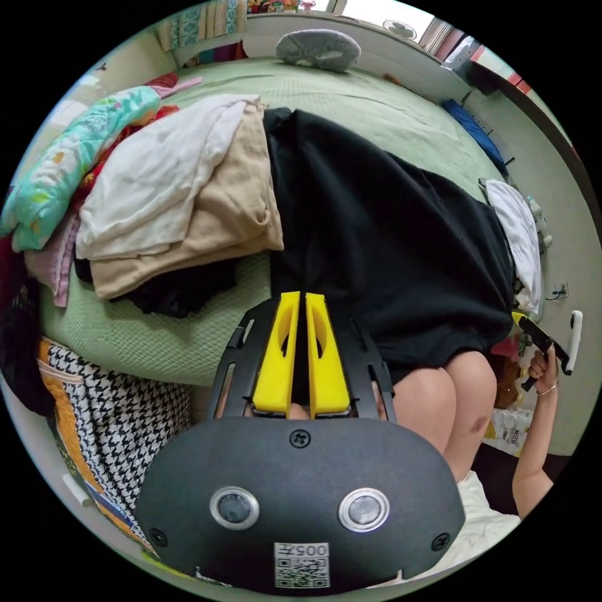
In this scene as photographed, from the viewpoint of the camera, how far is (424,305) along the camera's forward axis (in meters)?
0.210

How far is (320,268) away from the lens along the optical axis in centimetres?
21.3

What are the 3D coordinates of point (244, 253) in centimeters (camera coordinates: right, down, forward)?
(-6.3, -5.5, 17.4)

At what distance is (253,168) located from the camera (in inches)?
5.42

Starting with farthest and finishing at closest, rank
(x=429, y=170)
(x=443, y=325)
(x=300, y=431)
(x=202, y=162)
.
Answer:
1. (x=429, y=170)
2. (x=443, y=325)
3. (x=202, y=162)
4. (x=300, y=431)

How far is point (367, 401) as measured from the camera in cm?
6.3

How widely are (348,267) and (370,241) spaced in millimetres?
53

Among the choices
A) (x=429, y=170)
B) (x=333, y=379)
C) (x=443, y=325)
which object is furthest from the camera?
(x=429, y=170)

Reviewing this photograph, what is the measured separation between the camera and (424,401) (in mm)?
174

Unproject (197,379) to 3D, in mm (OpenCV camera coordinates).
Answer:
(-160, 110, 222)

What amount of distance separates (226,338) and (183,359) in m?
0.074

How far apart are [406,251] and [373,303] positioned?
9.9 cm

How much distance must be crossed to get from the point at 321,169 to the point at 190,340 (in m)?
0.285

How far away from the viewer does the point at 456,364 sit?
197 mm

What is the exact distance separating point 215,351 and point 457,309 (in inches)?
13.90

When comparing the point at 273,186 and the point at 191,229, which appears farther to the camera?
the point at 273,186

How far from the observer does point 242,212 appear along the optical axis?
0.444 ft

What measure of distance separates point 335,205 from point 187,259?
0.184m

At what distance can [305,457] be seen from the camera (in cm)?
4.2

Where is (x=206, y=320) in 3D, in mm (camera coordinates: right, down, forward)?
(-121, 18, 198)

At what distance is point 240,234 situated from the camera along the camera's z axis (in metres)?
0.150

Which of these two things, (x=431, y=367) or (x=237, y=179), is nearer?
(x=237, y=179)
